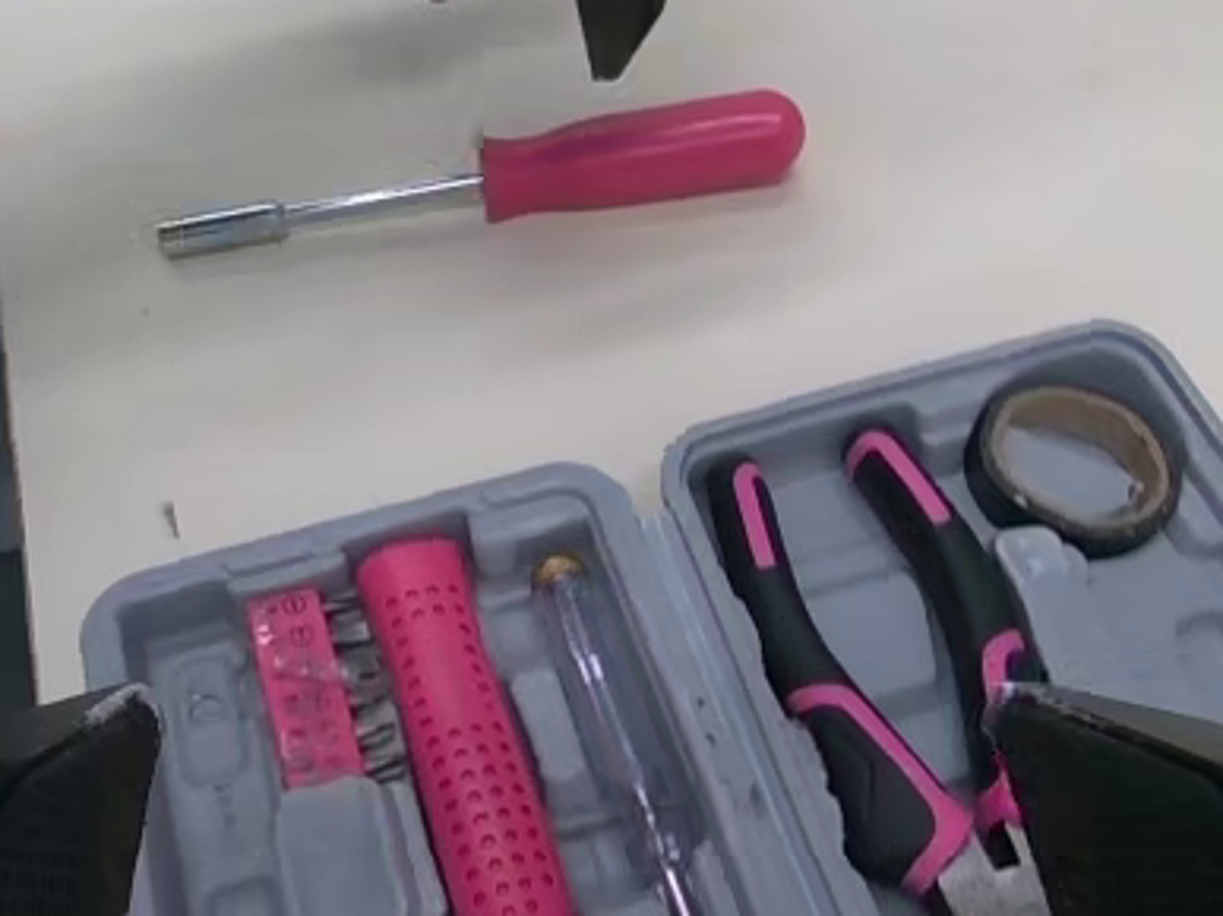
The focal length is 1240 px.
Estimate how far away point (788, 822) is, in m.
0.231
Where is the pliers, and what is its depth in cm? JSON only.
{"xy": [949, 854], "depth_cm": 22.5}
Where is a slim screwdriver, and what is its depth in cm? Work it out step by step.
Pixel: (725, 143)
Endpoints: (158, 238), (803, 130)
Size in the image = sqrt((803 - 158)^2 + (238 - 130)^2) = 654 px
True size ≈ 17.6 cm
Depth = focal length * true size / size in the image = 1240 * 17.6 / 654 = 33.4 cm
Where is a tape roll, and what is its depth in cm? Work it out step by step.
Pixel: (1069, 412)
Endpoints: (975, 433), (1178, 503)
Size in the image = sqrt((1178 - 975)^2 + (503 - 433)^2) = 215 px
True size ≈ 4.4 cm
Depth = focal length * true size / size in the image = 1240 * 4.4 / 215 = 25.4 cm
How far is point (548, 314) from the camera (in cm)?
31.8
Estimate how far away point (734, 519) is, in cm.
26.3
